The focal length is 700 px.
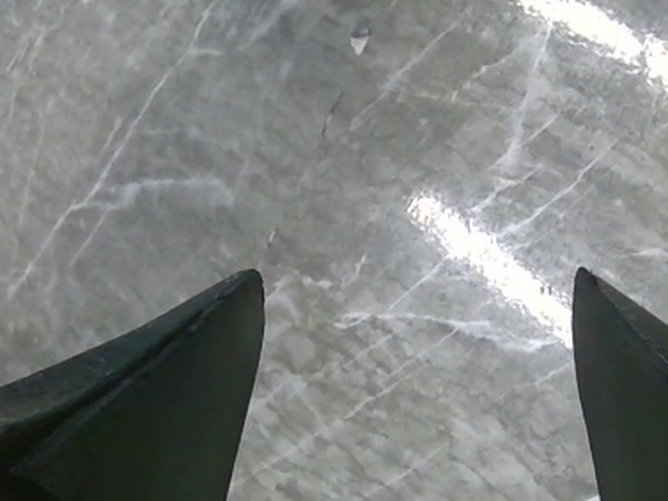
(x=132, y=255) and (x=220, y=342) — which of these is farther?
(x=132, y=255)

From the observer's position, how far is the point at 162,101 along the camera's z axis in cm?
40.8

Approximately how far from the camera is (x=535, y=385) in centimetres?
25.9

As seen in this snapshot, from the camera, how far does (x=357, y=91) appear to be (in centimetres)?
31.1

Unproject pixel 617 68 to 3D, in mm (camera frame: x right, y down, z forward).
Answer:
(100, -64, 231)

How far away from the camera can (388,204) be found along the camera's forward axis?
30.2cm

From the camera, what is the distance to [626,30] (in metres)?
0.228

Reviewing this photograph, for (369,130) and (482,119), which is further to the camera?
(369,130)

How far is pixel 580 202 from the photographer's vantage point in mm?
243

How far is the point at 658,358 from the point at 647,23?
174mm

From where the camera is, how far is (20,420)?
77 millimetres

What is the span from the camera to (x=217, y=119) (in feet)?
1.234

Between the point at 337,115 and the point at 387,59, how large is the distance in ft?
0.120

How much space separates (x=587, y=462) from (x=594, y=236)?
8.2 cm

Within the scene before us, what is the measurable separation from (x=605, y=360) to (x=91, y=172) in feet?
1.321

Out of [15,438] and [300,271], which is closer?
[15,438]

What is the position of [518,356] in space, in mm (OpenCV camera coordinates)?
(71, 41, 264)

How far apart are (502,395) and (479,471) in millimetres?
34

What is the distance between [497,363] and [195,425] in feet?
0.584

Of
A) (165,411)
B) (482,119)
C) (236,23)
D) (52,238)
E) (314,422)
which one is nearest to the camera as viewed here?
(165,411)

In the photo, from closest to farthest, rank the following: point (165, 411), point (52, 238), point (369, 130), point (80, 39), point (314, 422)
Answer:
point (165, 411) → point (369, 130) → point (314, 422) → point (80, 39) → point (52, 238)

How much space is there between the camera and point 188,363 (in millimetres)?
111

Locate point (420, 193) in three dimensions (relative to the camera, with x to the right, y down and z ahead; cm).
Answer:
(3.7, -2.4, 29.1)
